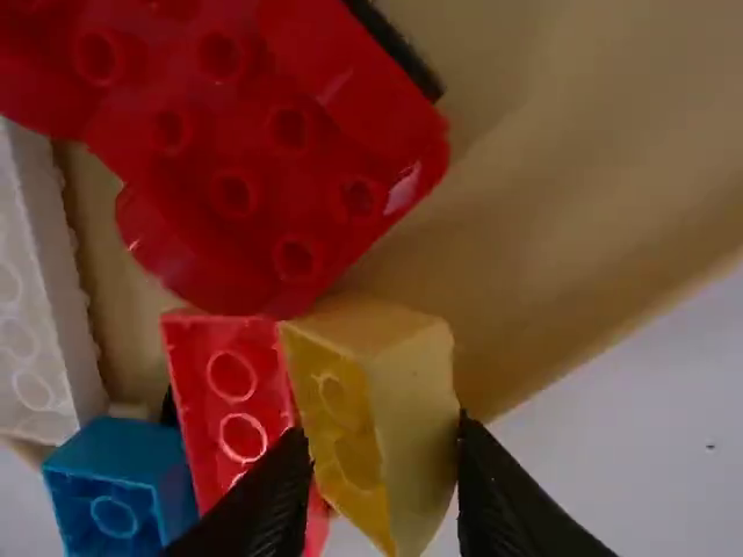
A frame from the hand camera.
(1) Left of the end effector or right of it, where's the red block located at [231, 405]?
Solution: Left, that's it.
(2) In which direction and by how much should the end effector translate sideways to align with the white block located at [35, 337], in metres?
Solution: Something like 0.089 metres left.
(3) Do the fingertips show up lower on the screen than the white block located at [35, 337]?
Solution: Yes.
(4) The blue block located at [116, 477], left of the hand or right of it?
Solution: Easy: left.
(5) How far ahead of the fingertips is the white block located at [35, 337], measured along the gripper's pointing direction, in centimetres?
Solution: Around 2.7 centimetres forward.
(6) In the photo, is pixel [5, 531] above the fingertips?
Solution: No.
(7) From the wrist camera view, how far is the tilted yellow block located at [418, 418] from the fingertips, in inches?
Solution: About 0.7 inches.
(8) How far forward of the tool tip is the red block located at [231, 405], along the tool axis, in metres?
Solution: Approximately 0.008 metres.
